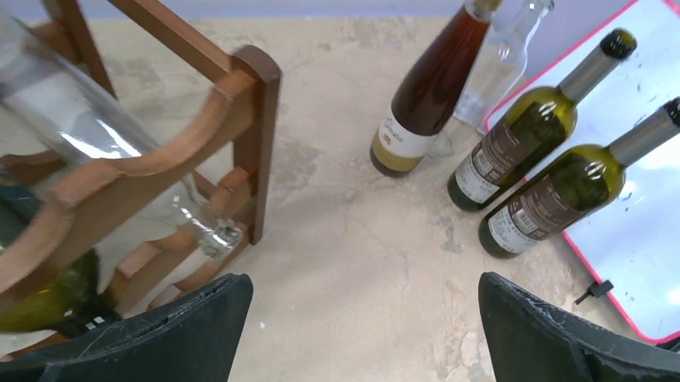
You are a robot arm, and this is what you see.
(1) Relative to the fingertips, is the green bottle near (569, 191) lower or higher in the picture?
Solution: higher
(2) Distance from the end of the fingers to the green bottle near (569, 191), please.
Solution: about 33.5 cm
